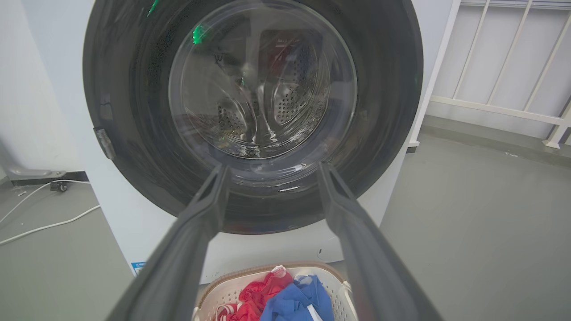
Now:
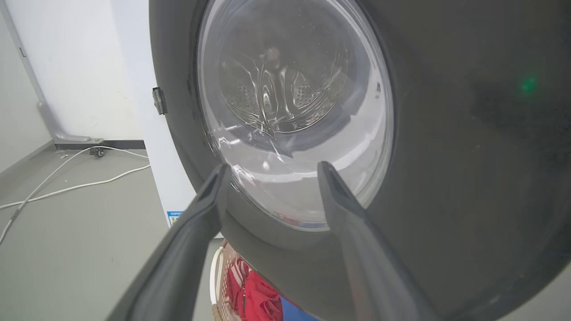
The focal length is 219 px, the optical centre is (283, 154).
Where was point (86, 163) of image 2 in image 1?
[47, 200]
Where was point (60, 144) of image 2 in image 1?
[16, 180]
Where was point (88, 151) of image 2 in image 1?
[48, 187]
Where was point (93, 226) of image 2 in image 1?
[50, 279]
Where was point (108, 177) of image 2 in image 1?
[70, 215]
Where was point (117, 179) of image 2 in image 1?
[80, 217]
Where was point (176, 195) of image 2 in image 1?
[139, 243]
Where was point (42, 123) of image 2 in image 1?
out of view
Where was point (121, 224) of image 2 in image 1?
[82, 274]
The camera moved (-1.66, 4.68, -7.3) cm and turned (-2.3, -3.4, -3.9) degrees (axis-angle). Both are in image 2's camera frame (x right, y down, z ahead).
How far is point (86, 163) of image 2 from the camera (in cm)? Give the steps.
Match in image 1: (47, 200)
Lens distortion: too large to triangulate
Depth: about 97.4 cm
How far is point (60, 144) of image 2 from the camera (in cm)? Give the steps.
Match in image 1: (16, 180)
Lens distortion: too large to triangulate
Depth: about 100.3 cm
